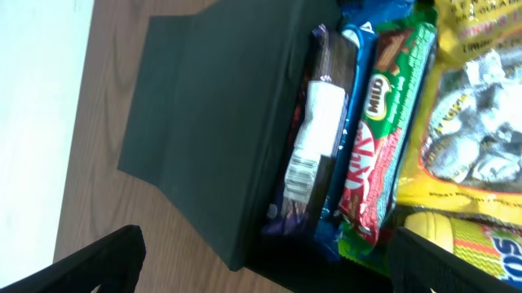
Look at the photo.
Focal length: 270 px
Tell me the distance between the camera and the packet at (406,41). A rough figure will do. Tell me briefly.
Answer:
Approximately 147 mm.
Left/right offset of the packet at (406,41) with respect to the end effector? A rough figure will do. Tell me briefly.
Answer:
Estimate: 81 mm to the right.
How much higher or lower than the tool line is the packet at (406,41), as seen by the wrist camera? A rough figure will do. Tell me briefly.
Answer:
Roughly 60 mm up.
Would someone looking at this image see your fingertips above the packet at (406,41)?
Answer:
No.
